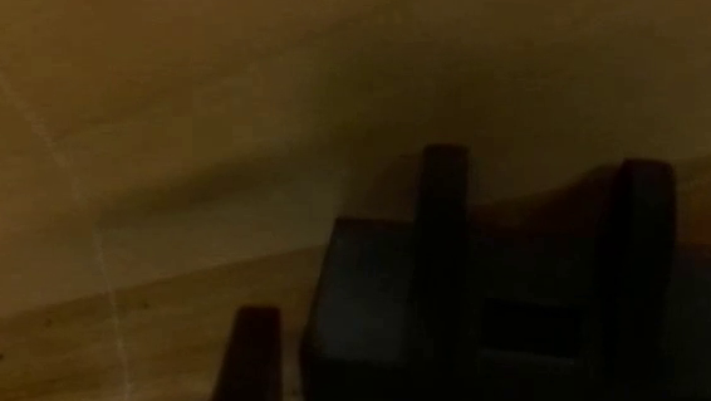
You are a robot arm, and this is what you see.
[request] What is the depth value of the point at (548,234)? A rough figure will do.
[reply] 17 centimeters.
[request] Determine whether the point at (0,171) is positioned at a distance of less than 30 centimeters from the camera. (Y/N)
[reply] Y.
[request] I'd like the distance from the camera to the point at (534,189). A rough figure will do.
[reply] 16 centimeters.
